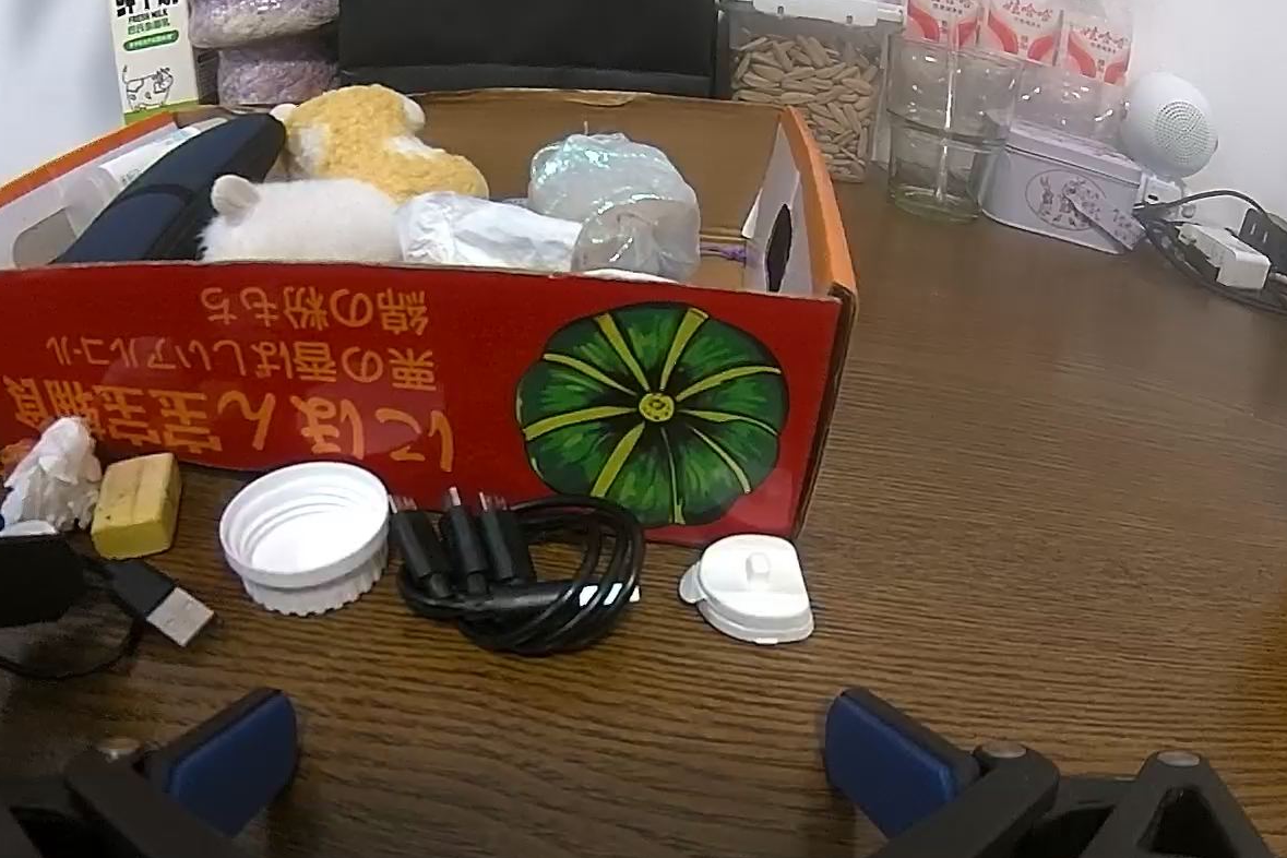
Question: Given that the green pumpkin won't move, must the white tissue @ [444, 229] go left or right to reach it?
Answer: Right

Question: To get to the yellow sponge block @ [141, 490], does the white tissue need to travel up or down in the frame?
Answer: Down

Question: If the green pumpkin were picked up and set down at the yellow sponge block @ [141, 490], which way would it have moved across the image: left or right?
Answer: Left

